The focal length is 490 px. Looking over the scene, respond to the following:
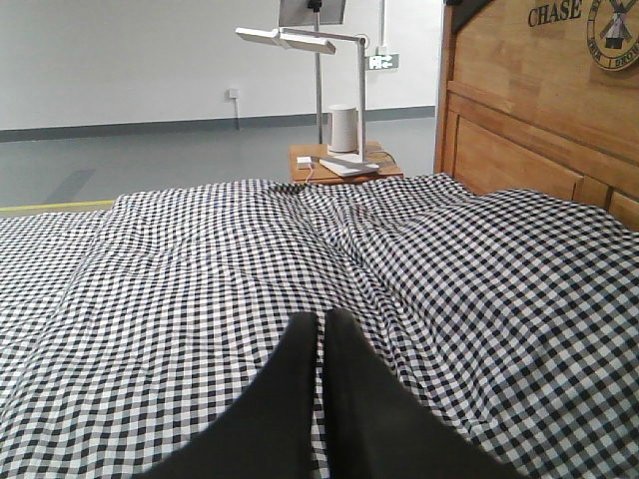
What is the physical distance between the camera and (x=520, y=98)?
1.153m

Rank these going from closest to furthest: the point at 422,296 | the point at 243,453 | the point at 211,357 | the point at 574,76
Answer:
the point at 243,453
the point at 211,357
the point at 422,296
the point at 574,76

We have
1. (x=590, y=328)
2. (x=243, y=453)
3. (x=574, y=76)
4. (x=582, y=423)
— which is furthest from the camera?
(x=574, y=76)

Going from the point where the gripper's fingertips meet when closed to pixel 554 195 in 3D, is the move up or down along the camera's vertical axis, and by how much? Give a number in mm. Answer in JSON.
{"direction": "up", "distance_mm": 94}

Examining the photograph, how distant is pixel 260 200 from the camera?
1301mm

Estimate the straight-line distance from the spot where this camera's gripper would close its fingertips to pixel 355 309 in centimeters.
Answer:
76.1

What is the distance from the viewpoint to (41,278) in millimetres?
1147

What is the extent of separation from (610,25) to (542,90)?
0.233 m

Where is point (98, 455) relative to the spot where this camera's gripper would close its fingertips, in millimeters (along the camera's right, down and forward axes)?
(-256, 240, 464)

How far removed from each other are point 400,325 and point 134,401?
418 mm

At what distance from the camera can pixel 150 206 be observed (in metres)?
1.369

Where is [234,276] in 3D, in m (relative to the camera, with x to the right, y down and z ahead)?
(-0.157, 0.098, 0.933)

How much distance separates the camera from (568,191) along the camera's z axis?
100.8 cm

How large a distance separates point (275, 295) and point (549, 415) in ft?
1.483

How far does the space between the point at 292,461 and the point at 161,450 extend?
60.5 centimetres

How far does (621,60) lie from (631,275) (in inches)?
15.01

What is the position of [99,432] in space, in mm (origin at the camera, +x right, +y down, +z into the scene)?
(-268, 255, 614)

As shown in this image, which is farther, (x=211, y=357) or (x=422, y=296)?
(x=422, y=296)

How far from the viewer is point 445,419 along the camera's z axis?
639mm

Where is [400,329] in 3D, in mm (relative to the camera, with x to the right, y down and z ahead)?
(136, 173, 813)

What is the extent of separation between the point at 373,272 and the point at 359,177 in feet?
2.712

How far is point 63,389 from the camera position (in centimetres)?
62.9

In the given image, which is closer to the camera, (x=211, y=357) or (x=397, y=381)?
(x=397, y=381)

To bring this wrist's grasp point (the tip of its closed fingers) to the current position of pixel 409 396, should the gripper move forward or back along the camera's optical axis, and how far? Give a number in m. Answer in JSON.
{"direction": "back", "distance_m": 0.041}

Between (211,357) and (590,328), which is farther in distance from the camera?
(211,357)

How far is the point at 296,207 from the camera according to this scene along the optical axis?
1.334m

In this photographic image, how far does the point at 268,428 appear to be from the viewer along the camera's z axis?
0.232 ft
